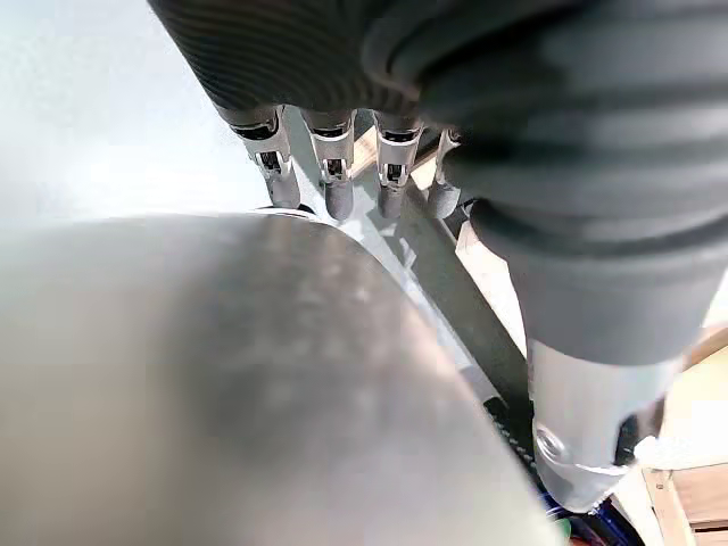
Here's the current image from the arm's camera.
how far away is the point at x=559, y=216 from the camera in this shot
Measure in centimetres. 6.4
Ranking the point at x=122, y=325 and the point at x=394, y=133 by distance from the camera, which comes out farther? point at x=394, y=133
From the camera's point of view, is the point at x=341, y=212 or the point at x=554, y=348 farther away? point at x=341, y=212
